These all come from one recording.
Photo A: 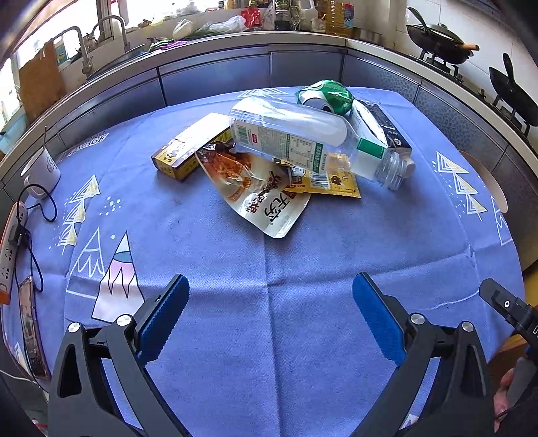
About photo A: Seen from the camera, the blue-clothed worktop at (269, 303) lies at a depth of 6 inches.
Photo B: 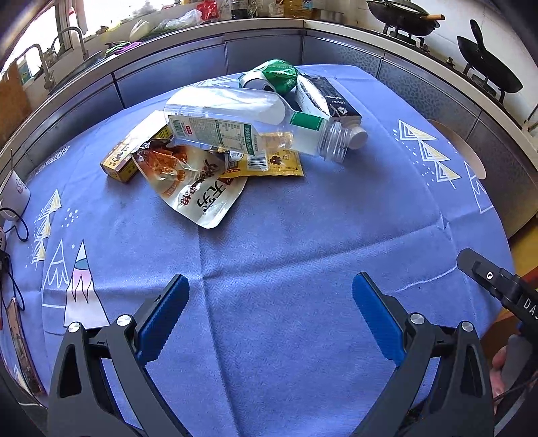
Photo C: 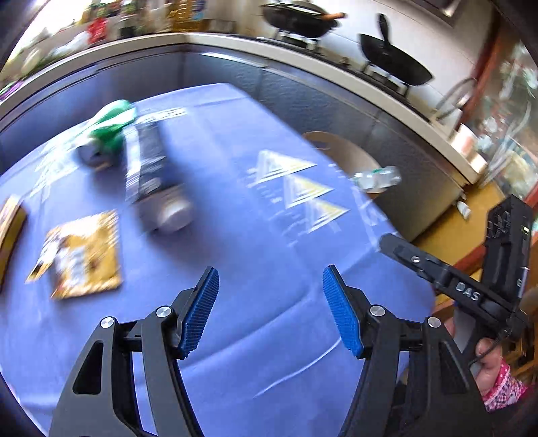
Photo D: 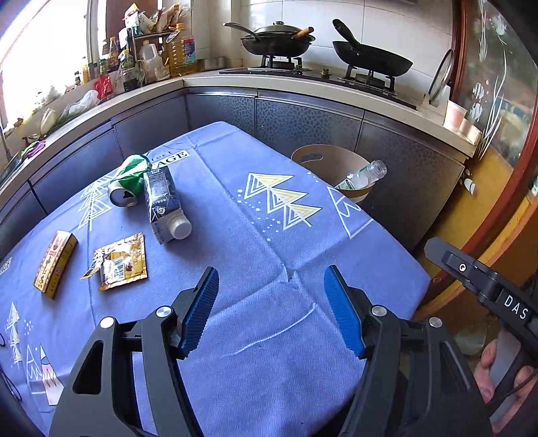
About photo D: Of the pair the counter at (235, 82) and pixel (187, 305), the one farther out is the counter at (235, 82).
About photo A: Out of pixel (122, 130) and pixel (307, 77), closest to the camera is pixel (122, 130).
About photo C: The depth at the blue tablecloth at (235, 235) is 8 inches.
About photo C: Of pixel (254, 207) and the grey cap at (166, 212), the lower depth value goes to the grey cap at (166, 212).
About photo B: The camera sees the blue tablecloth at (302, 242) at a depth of 7 inches.
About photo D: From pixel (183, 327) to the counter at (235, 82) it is 31 inches.
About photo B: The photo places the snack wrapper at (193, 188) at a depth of 7 inches.
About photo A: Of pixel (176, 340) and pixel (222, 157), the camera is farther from pixel (222, 157).
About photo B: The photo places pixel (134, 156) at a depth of 7 inches.
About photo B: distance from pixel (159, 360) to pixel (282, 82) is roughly 14 inches
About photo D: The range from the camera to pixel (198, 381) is 6 inches.
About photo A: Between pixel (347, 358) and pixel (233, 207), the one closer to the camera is pixel (347, 358).
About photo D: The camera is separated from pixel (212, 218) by 12 inches.
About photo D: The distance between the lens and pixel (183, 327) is 3 inches.
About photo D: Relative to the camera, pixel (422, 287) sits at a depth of 9 inches.
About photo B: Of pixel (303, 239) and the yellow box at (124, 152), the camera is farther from the yellow box at (124, 152).
